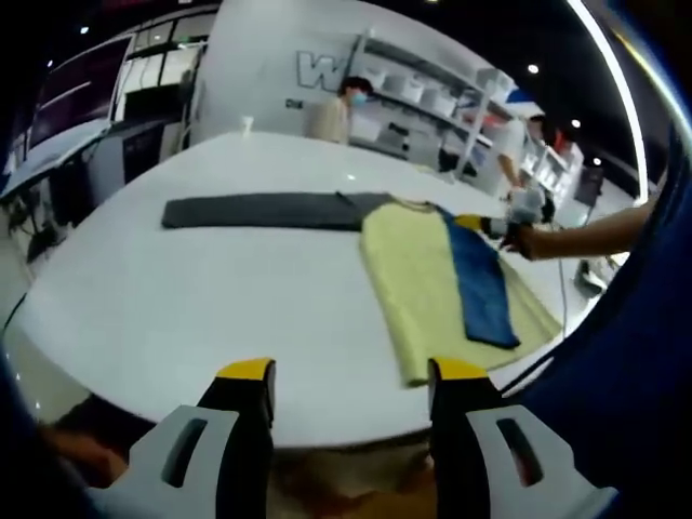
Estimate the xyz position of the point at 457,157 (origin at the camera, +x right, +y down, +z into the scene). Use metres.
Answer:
(1.383, -1.325, 2.553)

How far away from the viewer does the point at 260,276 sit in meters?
0.227

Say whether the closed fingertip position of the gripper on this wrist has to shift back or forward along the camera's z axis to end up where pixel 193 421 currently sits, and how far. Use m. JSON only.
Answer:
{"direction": "back", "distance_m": 0.078}

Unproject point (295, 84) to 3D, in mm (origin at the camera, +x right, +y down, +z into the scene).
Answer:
(-641, -2011, 2040)

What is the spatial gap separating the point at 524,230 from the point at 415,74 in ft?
9.689

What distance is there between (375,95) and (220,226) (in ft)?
9.263

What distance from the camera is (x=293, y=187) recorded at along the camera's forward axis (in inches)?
17.41

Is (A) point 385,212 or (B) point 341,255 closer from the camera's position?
(B) point 341,255

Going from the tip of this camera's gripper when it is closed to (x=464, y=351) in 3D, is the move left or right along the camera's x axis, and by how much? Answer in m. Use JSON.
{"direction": "right", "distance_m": 0.124}

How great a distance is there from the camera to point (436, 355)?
0.659 ft

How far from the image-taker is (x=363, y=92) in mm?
1378

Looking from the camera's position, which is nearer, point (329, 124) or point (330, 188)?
point (330, 188)

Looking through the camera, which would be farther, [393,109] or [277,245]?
[393,109]

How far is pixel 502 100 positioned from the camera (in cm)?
186.9

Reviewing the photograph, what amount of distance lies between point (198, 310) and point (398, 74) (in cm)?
313.4

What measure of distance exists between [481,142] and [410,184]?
113.83 inches

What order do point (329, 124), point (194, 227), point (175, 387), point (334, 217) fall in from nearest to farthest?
point (175, 387) < point (194, 227) < point (334, 217) < point (329, 124)

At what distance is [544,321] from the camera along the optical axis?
0.294m

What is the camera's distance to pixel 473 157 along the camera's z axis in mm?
2857

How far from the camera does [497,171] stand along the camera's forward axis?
4.529ft

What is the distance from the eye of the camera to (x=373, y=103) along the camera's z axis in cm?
233.5

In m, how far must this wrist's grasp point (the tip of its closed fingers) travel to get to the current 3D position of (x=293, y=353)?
0.069

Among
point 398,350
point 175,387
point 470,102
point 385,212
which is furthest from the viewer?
point 470,102

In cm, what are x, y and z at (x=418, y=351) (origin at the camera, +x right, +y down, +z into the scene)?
(6.3, 8.6, 19.7)

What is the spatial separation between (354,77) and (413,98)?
2.955 ft

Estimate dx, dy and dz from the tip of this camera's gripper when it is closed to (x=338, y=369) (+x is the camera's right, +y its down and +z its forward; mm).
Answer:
(-7, 38, 46)

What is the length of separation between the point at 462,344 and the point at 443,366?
0.154m
